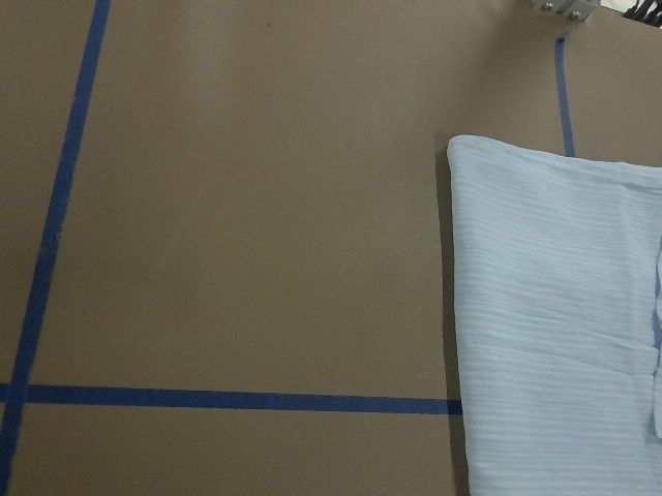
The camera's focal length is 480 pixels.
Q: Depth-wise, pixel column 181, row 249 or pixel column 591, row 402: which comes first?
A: pixel column 181, row 249
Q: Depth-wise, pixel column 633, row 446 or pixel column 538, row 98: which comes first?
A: pixel column 633, row 446
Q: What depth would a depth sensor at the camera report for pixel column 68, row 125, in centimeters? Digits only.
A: 31.3
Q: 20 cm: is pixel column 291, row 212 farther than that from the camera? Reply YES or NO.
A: YES
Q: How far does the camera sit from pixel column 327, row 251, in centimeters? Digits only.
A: 33.8
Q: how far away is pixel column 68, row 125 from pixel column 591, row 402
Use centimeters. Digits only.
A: 41.7
